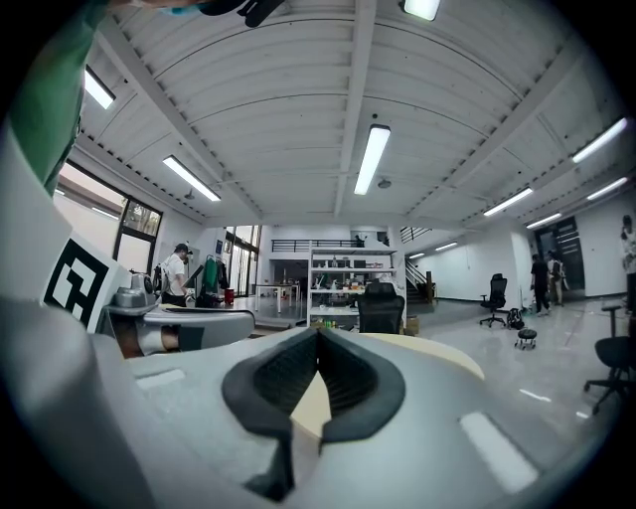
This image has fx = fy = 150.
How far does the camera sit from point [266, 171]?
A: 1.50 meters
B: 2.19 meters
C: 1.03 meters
B
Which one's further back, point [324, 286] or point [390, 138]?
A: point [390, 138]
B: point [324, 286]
B
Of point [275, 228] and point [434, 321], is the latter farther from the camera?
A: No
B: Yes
A
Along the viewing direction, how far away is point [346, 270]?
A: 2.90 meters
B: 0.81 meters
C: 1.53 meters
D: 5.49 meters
A
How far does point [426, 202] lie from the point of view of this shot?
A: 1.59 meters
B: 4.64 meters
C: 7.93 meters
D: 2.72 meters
D
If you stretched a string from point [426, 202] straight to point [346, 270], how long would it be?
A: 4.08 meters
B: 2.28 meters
B
